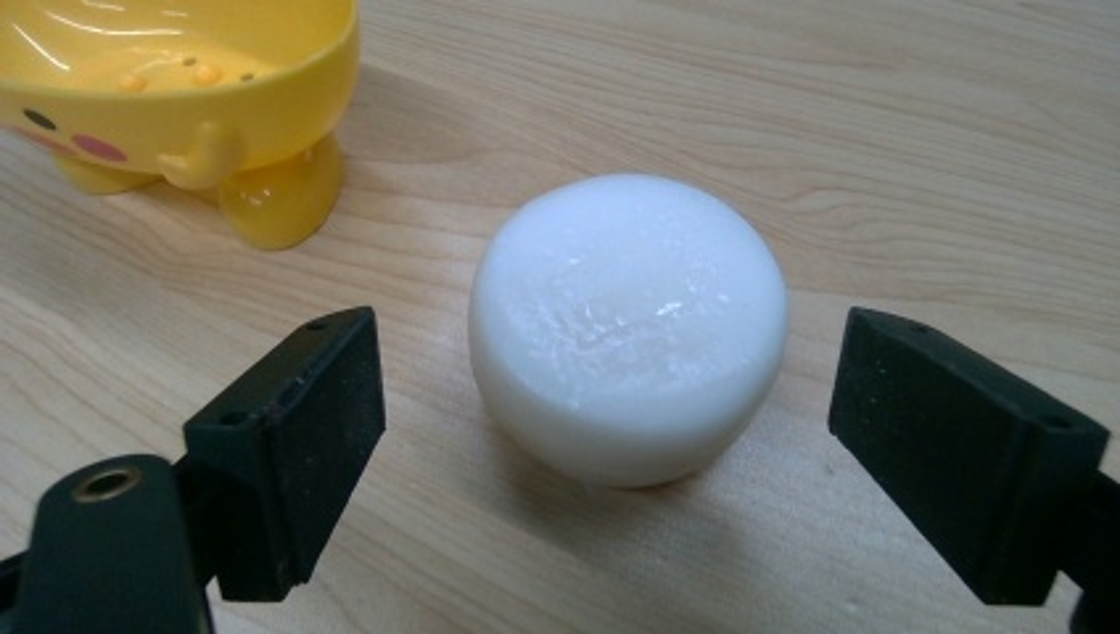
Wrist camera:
width of the round white soap bar in scene ... 6 centimetres
lens-to-round white soap bar distance ... 11 centimetres
